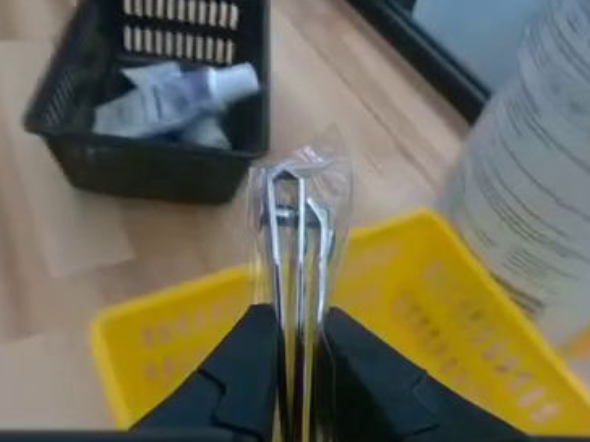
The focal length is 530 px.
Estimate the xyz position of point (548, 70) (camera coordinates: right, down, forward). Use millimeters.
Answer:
(86, -51, 187)

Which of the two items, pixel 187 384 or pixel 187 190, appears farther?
pixel 187 190

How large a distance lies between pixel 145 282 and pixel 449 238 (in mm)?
142

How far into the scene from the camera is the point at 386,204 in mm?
318

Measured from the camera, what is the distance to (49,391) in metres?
0.21

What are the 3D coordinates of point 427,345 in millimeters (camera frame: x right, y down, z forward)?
(61, 58, 248)

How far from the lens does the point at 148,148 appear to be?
0.24 metres

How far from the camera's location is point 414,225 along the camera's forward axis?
0.24 meters

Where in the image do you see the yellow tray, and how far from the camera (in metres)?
(474, 345), 0.226 metres

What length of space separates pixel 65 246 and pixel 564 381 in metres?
0.22

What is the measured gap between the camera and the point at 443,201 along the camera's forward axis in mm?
254

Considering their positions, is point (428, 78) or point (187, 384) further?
point (428, 78)

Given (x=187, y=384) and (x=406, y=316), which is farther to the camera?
(x=406, y=316)

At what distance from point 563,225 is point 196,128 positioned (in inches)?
7.14

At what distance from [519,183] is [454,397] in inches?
6.00

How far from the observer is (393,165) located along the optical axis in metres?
0.34

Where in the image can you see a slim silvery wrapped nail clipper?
(294, 225)

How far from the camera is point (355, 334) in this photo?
9.1 cm

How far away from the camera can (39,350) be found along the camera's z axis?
0.22 metres
